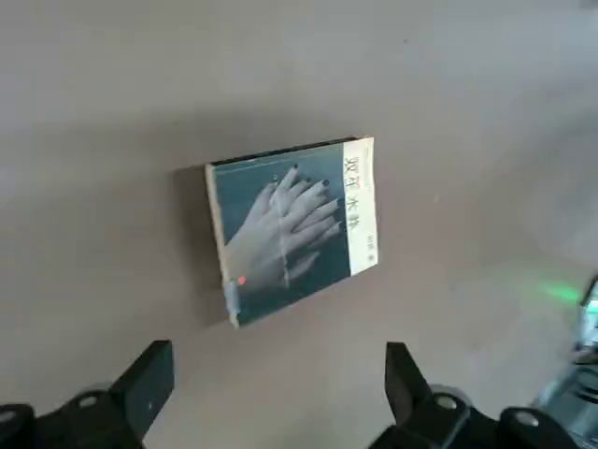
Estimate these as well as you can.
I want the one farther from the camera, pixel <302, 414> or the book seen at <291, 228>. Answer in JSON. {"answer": "pixel <302, 414>"}
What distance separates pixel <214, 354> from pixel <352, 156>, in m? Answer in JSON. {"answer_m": 0.270}
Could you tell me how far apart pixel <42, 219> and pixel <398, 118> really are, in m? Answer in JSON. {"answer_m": 0.401}
